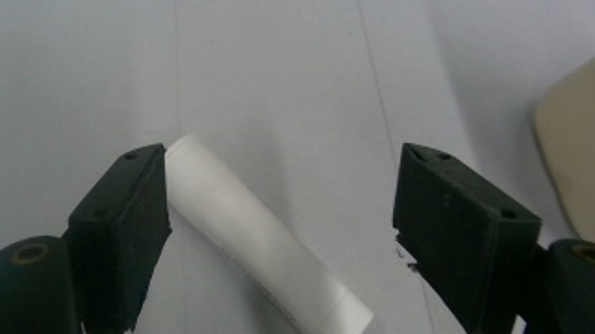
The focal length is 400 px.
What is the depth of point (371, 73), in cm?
18.9
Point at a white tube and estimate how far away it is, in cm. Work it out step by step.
Position in the image: (210, 195)
Opposite edges: (243, 265), (283, 225)
Size in the image = sqrt((283 - 243)**2 + (265 - 225)**2) = 57 px
Real size ~ 1.8 cm
Distance = focal length * real size / size in the image = 400 * 1.8 / 57 = 12.6 cm
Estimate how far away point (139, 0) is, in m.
0.19
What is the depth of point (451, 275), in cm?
7.9
